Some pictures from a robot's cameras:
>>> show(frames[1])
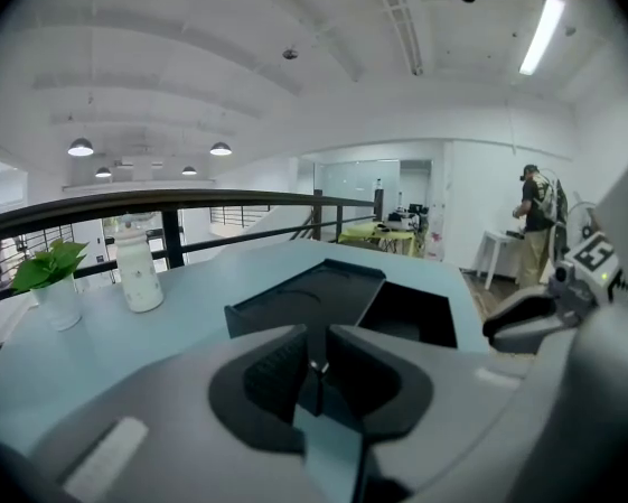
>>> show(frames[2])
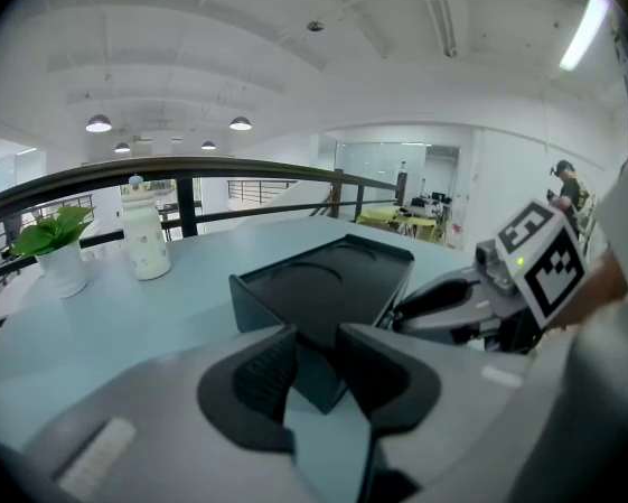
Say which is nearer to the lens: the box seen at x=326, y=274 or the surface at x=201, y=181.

box seen at x=326, y=274

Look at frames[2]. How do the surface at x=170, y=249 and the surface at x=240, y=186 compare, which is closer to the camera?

surface at x=170, y=249

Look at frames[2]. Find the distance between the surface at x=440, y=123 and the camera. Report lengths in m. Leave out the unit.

1.88

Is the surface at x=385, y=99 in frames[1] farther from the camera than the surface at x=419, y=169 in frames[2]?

no

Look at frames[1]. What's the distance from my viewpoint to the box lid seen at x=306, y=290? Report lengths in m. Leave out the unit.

0.27

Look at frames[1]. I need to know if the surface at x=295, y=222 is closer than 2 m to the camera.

no

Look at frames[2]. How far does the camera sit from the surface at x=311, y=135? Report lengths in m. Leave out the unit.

3.69

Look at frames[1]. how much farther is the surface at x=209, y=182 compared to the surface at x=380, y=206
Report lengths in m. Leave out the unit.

3.07

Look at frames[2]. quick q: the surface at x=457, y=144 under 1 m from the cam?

no

